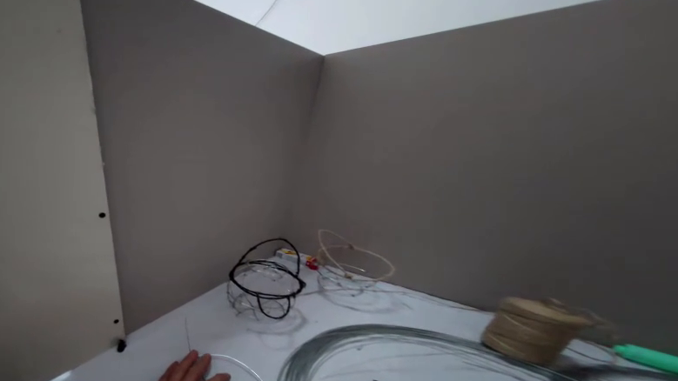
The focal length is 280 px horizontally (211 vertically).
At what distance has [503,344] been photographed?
0.586 m

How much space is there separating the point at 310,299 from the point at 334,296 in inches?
2.38

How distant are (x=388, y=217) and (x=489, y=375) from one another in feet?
1.490

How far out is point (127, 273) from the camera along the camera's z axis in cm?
29.8

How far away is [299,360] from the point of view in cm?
41.1

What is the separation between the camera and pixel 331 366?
0.423 meters

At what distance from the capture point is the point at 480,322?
0.682 metres

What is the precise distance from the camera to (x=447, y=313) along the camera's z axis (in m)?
0.689

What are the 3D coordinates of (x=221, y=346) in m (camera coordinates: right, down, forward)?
(-0.146, 0.321, 0.379)

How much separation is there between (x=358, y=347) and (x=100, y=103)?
58.8 centimetres

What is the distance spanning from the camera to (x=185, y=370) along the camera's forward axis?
0.287 meters

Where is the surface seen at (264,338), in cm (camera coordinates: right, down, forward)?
(-9.1, 32.0, 43.4)

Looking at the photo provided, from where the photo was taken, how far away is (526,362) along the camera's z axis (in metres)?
0.590

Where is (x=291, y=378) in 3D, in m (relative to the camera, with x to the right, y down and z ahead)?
(-0.040, 0.343, 0.369)

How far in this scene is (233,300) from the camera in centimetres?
50.0
